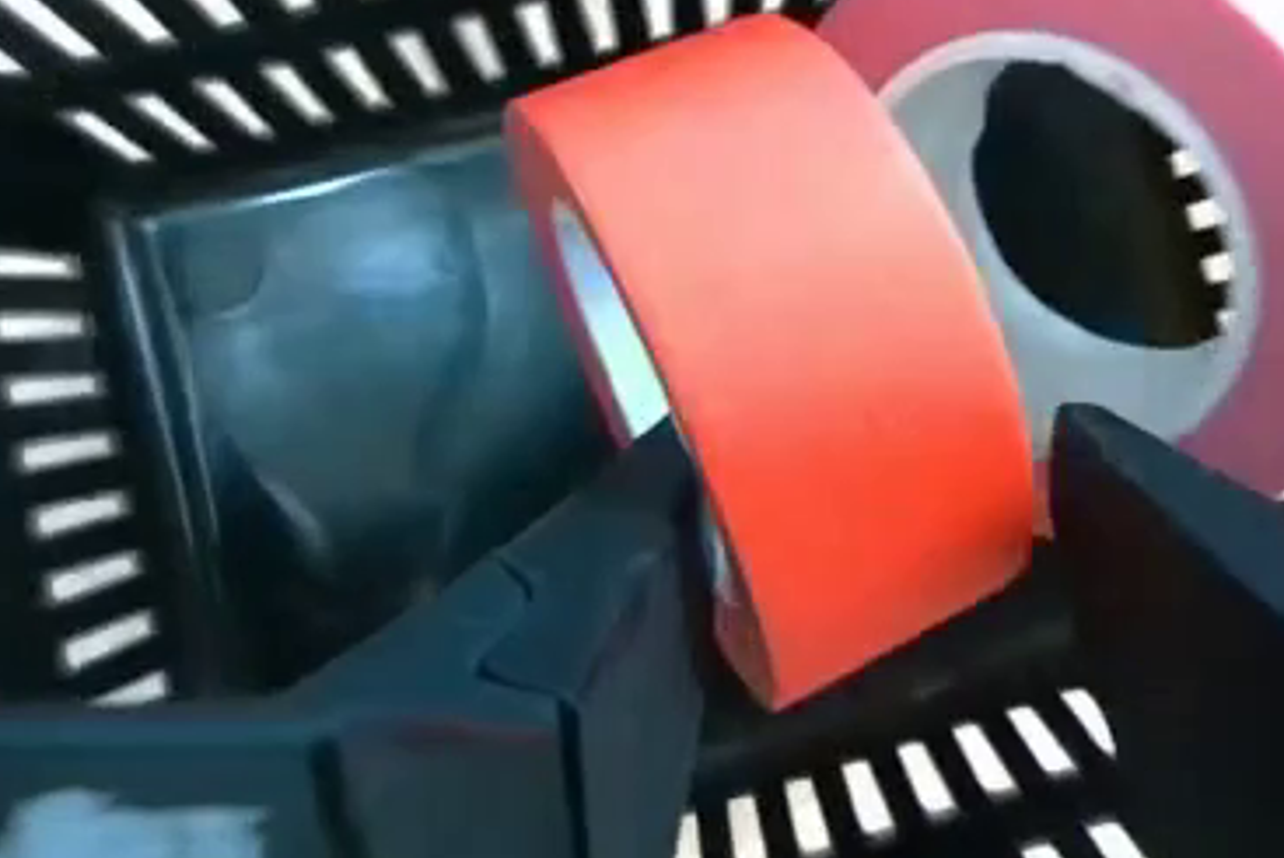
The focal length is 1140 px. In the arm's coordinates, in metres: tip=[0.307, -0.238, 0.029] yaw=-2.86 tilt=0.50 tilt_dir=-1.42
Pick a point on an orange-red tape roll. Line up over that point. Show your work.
Orange-red tape roll: pixel (792, 369)
Spot straight below the gripper: (913, 468)
Gap right in the image ≈ -0.013 m
Gap up in the image ≈ 0.008 m
Image right, in the arm's axes = (cos(yaw), sin(yaw)) = (cos(-2.86), sin(-2.86)) = (-0.961, -0.278)
Image up, in the arm's axes = (-sin(yaw), cos(yaw)) = (0.278, -0.961)
Move = gap right × image right + gap up × image up = -0.013 × (-0.961, -0.278) + 0.008 × (0.278, -0.961) = (0.015, -0.004) m
Goal = tip + move = (0.307, -0.238) + (0.015, -0.004) = (0.322, -0.242) m
Length of the move = √(0.015² + (-0.004)²) = 0.016 m
Lined up before the move (within 0.02 m)? 0.016 < 0.02, so yes
